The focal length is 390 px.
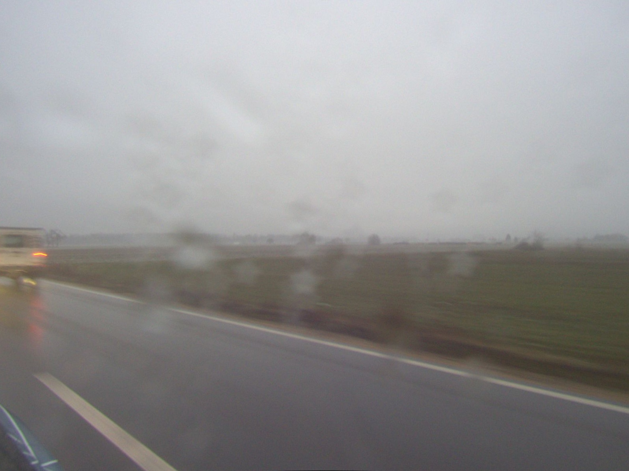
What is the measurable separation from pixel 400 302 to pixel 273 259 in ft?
136

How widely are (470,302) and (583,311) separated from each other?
12.9 feet

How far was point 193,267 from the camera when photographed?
4079 cm

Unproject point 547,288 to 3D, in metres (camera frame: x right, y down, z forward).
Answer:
(12.32, 2.70, 20.26)

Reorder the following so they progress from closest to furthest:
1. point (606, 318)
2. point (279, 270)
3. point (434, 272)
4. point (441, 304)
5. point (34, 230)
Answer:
1. point (606, 318)
2. point (34, 230)
3. point (441, 304)
4. point (434, 272)
5. point (279, 270)

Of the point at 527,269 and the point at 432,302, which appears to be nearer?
the point at 432,302

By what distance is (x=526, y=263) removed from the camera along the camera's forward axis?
41.8 m

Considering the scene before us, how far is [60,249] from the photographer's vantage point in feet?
45.2

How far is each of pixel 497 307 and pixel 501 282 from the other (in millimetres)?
8852

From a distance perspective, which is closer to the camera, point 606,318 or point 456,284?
point 606,318

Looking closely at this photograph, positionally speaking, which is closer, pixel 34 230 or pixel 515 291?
pixel 34 230

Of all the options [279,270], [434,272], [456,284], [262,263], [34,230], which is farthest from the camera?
[262,263]

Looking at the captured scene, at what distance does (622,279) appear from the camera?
24.6 metres

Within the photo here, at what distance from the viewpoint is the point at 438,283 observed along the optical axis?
23105 mm

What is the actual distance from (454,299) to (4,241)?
16.4 m

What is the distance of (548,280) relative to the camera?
959 inches

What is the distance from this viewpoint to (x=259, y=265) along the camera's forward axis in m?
44.7

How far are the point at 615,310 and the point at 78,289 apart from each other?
18.8 meters

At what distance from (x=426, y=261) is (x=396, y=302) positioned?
116ft

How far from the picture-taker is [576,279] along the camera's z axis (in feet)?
80.4

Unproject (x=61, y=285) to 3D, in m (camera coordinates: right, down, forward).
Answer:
(-9.86, 1.90, 15.70)

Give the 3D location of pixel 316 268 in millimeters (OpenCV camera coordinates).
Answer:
(230, 3272, 40163)

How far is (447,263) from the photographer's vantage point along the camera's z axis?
4533 centimetres
